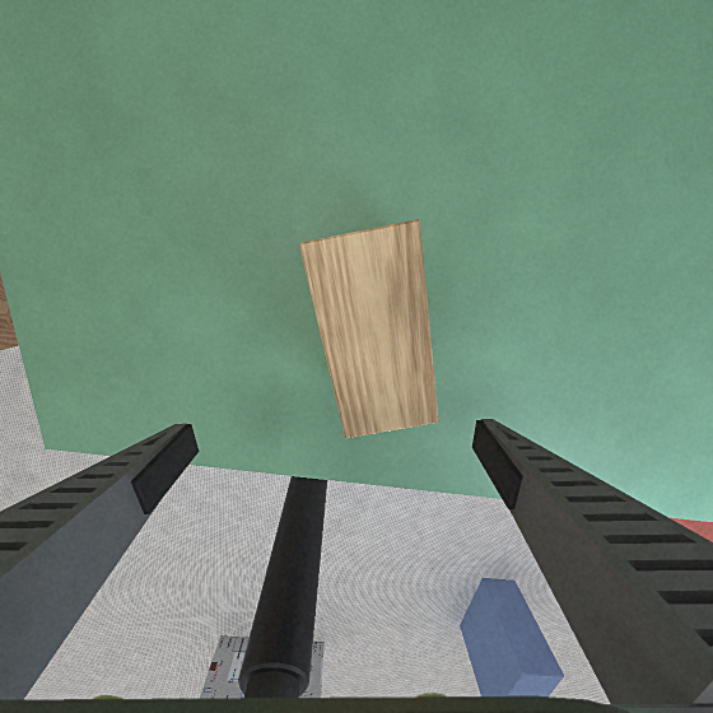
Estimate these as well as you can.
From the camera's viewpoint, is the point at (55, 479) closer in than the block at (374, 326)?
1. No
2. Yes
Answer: 1
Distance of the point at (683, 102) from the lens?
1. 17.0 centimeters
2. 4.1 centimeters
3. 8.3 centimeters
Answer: 1
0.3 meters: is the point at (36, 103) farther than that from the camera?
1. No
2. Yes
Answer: 1
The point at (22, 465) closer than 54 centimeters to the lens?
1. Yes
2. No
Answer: 2
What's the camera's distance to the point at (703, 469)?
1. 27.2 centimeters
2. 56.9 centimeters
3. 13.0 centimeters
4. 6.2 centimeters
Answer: 1
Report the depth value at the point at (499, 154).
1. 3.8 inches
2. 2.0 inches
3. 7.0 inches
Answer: 3
